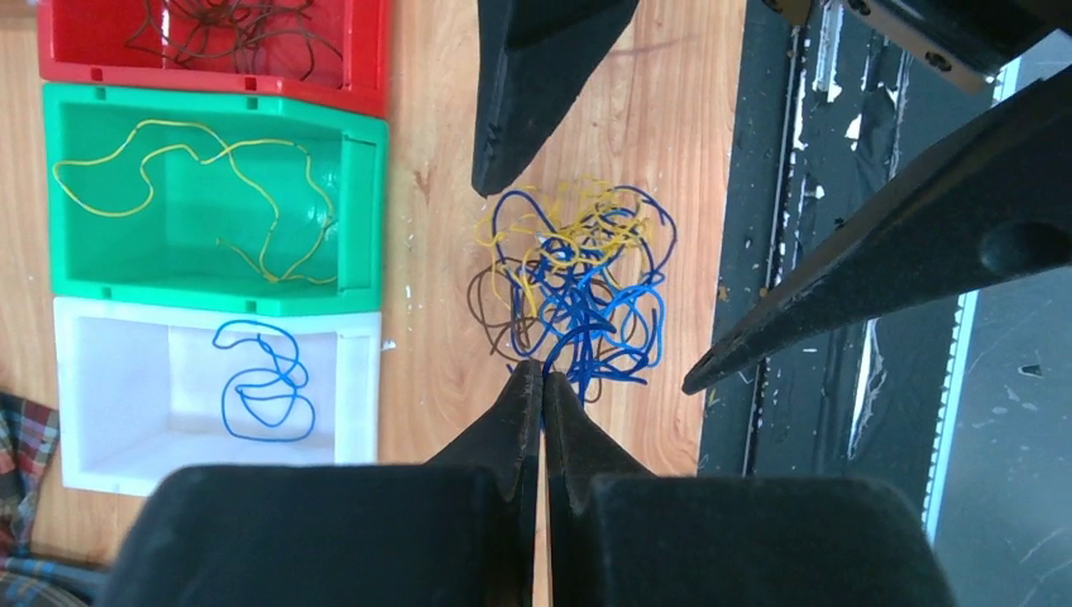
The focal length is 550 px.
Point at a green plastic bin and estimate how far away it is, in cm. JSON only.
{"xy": [154, 256], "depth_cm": 37.4}
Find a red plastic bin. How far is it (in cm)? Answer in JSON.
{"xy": [120, 43], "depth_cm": 33.0}
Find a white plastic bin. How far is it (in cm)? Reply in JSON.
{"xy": [151, 382], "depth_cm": 38.6}
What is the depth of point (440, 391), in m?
0.39
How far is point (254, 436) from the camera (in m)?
0.40
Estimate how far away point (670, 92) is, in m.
0.35
